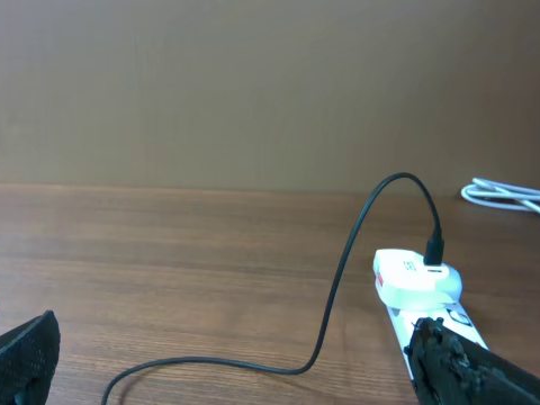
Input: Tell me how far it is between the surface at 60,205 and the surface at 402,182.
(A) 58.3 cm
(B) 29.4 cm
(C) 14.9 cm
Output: A
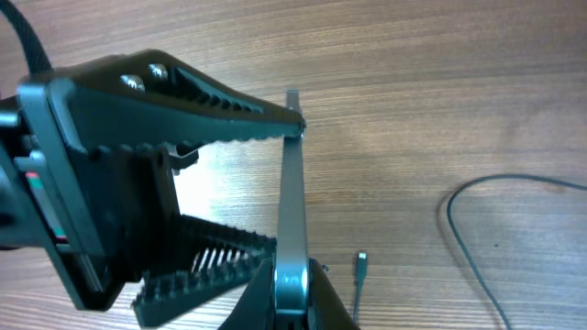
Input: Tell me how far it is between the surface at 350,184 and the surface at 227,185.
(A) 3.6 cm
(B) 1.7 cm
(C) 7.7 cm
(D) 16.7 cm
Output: D
